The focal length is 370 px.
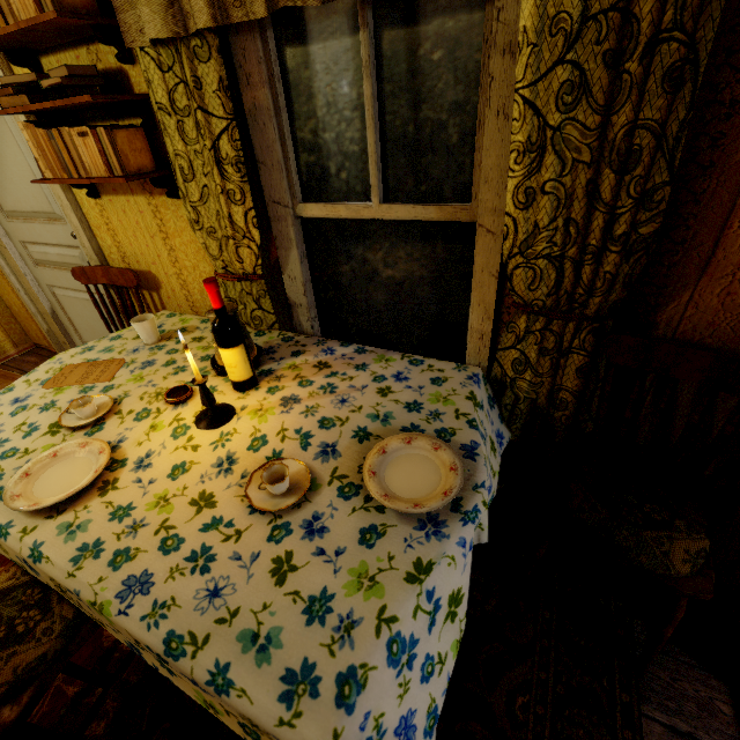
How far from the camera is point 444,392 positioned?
1.44 meters

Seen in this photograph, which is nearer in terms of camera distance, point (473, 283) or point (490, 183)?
point (490, 183)

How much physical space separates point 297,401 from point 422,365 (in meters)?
0.55

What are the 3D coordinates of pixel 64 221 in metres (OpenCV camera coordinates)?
(-2.16, -1.05, 2.62)

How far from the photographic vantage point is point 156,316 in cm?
225

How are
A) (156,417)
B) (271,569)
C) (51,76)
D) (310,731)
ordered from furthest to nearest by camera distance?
(51,76) → (156,417) → (271,569) → (310,731)

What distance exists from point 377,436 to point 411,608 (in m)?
0.53

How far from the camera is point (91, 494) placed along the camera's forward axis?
1172mm

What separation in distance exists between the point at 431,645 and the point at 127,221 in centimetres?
261

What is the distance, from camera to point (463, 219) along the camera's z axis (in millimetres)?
1426

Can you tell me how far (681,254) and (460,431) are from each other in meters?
0.90

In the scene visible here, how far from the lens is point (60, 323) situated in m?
3.49

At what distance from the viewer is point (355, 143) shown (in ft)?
4.85

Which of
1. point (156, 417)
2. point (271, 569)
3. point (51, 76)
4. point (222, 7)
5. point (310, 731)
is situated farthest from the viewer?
point (51, 76)

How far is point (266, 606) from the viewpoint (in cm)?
86

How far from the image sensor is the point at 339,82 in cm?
138

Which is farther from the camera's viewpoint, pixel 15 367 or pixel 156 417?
pixel 15 367

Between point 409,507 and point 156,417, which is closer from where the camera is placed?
point 409,507

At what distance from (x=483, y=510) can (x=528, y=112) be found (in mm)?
1117

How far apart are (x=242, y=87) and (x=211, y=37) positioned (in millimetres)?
177

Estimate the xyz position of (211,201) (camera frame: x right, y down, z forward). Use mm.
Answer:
(-727, -769, 1691)

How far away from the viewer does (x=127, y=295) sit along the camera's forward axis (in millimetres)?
2414

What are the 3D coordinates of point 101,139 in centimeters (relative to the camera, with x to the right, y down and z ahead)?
(-119, -102, 164)
